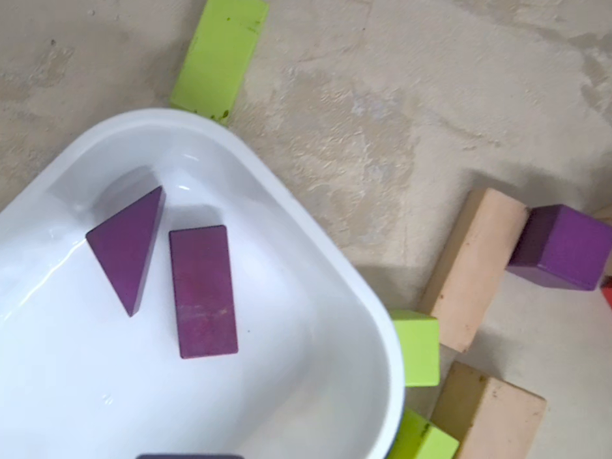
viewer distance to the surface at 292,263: 0.209m
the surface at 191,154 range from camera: 0.184m
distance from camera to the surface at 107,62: 0.211m
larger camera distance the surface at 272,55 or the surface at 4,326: The surface at 272,55
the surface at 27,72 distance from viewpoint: 0.201m
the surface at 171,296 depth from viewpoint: 0.211m
